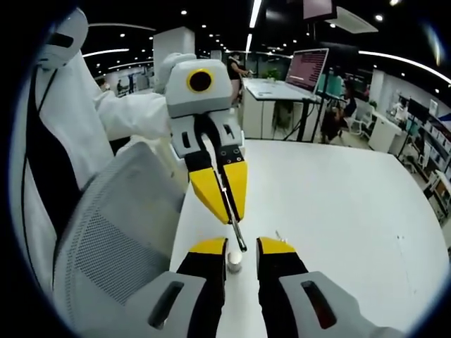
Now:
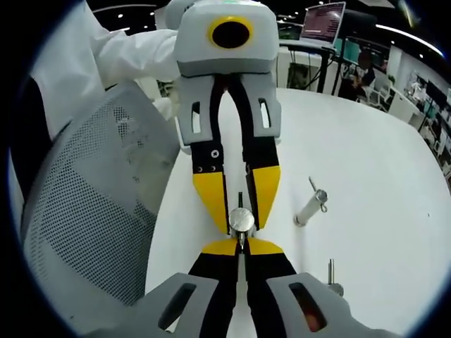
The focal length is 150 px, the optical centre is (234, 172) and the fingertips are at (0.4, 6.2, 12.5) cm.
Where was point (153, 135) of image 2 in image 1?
[162, 186]
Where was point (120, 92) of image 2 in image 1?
[135, 153]
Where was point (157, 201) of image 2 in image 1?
[170, 243]
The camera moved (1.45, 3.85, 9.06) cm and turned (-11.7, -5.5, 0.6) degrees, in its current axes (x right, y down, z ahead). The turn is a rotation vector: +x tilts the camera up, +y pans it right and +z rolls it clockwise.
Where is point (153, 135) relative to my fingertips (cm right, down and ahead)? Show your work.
In image 1: (162, 186)
Lens distortion: too large to triangulate
Depth ≈ 23.0 cm
Right of the camera ≈ -14.3 cm
Down from the camera ≈ -6.5 cm
Offset = (right, down, depth) - fingertips = (-14.3, -6.5, 23.0) - (0.4, 6.2, 12.5) = (-14.7, -12.7, 10.5) cm
Between the fingers? no
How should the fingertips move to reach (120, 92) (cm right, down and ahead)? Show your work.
In image 1: (135, 153)
Lens distortion: too large to triangulate
Depth ≈ 15.8 cm
Right of the camera ≈ -18.2 cm
Down from the camera ≈ -12.6 cm
Offset = (right, down, depth) - fingertips = (-18.2, -12.6, 15.8) - (0.4, 6.2, 12.5) = (-18.6, -18.8, 3.3) cm
Between the fingers? no
